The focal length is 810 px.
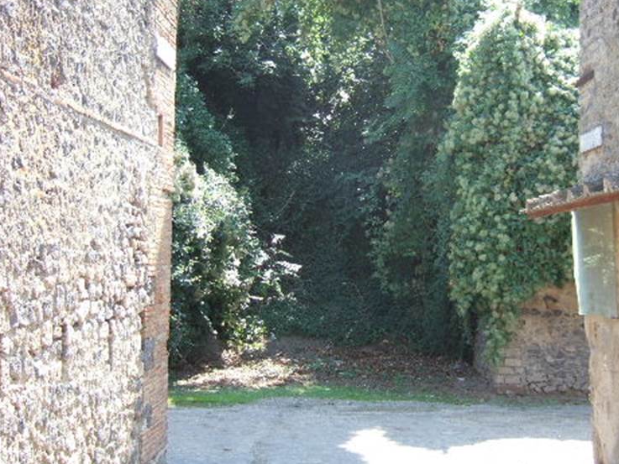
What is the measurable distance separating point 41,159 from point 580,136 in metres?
5.34

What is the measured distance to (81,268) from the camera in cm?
558

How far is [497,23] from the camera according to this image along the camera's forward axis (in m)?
13.9

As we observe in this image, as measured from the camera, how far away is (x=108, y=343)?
6.28 metres

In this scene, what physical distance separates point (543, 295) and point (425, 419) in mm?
3617

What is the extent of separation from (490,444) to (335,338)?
8.56 m

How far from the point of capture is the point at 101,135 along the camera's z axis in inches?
236

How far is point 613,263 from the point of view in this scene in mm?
6992

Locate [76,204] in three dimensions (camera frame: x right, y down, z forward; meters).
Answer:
(-1.54, -0.19, 5.45)

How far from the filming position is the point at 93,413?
5.84m

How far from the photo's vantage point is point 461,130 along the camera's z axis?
1419 centimetres

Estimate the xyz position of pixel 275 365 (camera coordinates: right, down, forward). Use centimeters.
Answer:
(-70, 272, 1667)

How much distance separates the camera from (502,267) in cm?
1354

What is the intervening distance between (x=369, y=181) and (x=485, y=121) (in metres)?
5.82

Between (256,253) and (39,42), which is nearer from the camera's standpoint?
(39,42)

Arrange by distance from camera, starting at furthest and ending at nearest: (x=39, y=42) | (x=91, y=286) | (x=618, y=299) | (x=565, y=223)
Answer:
1. (x=565, y=223)
2. (x=618, y=299)
3. (x=91, y=286)
4. (x=39, y=42)

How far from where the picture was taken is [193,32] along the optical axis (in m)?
19.4

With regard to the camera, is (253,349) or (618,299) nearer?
(618,299)

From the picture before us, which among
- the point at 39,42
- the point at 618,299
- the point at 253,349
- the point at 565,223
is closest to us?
the point at 39,42

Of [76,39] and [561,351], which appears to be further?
[561,351]

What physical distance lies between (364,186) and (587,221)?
1258 cm

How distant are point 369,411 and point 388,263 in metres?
5.94

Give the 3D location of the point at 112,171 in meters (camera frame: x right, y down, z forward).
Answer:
(-1.50, -0.47, 6.29)
